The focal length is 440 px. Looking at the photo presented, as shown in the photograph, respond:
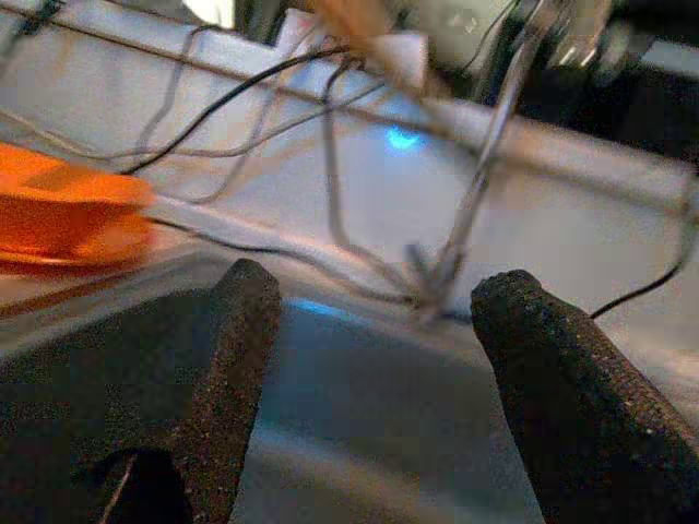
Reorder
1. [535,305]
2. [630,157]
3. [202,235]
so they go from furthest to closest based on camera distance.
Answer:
1. [202,235]
2. [630,157]
3. [535,305]

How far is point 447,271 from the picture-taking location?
17.76 inches

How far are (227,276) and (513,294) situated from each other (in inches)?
2.40

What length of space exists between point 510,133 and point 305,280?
26.8 centimetres

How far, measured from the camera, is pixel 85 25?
20.03 inches

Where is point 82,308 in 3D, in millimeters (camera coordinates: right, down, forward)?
(-172, 34, 281)

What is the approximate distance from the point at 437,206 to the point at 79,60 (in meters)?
0.463

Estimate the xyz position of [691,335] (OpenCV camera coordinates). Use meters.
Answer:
(0.382, 0.090, 0.484)

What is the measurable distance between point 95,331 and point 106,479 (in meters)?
0.262

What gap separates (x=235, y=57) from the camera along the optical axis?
1.581 feet

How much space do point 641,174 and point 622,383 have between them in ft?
1.530

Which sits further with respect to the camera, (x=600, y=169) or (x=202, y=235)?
(x=202, y=235)

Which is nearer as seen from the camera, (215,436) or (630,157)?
(215,436)

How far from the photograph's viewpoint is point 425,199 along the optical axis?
0.493 meters

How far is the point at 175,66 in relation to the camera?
1.660 ft

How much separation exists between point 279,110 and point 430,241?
8.85 inches

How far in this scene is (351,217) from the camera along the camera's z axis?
51.2 cm

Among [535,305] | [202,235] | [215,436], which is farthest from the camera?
[202,235]

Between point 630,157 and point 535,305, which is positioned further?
point 630,157

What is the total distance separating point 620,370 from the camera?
0.216ft

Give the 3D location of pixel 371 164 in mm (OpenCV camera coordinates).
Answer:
(26, -103, 496)

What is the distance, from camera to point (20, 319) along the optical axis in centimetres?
24.5

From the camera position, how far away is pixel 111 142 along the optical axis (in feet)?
1.744
